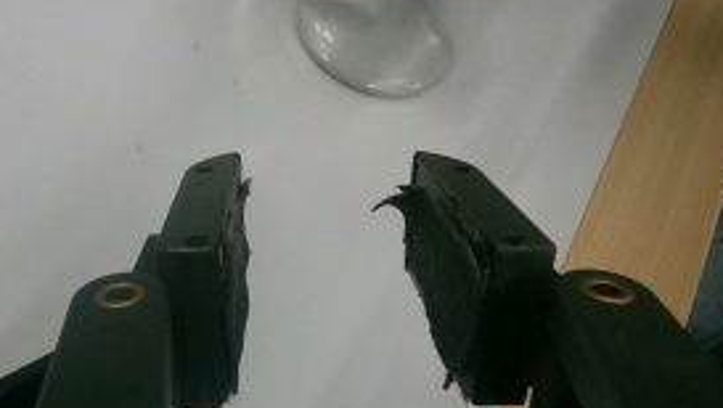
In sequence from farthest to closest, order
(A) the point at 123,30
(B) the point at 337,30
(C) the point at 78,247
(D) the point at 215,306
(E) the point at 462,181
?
(B) the point at 337,30, (A) the point at 123,30, (C) the point at 78,247, (E) the point at 462,181, (D) the point at 215,306

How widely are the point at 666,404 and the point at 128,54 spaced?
221mm

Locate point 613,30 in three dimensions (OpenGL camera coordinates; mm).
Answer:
(134, 94, -330)

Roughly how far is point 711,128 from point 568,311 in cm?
29.9

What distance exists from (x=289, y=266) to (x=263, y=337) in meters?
0.028

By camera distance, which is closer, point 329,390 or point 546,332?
point 546,332

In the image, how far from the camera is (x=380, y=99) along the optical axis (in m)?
0.257

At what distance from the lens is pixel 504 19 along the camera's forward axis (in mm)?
305

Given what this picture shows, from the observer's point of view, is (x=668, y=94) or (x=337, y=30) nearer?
(x=337, y=30)

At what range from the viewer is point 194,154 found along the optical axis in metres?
0.215

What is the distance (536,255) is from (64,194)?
0.169m

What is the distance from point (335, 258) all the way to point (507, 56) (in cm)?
14.5

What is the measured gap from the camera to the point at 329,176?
231 mm

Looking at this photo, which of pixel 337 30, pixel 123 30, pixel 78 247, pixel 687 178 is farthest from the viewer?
pixel 687 178

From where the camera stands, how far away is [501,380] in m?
0.086

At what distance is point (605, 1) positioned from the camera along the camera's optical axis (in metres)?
0.340

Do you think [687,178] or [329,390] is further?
[687,178]

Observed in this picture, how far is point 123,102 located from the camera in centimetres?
21.4

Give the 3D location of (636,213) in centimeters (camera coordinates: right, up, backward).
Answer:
(12.3, -0.4, -27.9)

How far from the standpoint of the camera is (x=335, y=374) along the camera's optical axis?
198 millimetres

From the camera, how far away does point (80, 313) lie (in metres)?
0.067

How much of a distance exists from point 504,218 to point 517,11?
25.3 cm

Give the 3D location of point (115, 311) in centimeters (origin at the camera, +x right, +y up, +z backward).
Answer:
(-3.1, -1.3, -6.8)
